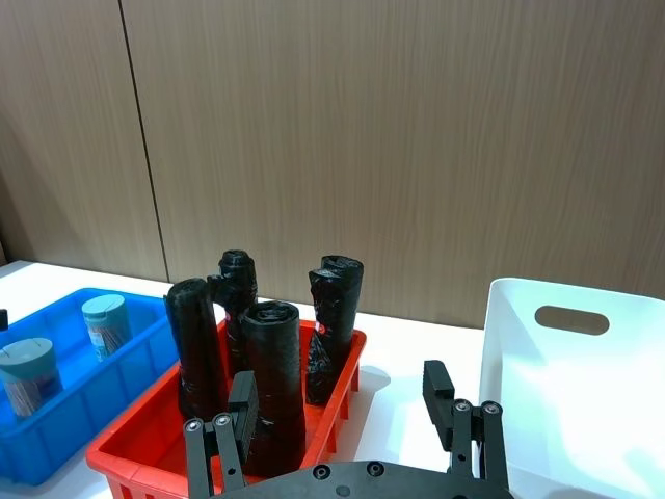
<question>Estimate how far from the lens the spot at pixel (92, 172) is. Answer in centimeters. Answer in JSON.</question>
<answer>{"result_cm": 72.7}</answer>
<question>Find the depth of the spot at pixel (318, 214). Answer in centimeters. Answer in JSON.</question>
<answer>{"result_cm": 62.3}</answer>
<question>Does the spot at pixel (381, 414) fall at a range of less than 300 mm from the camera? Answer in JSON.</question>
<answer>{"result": false}</answer>
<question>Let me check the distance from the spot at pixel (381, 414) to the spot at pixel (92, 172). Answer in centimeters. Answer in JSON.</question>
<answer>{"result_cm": 64.1}</answer>
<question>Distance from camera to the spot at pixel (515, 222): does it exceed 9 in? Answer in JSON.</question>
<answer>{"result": true}</answer>
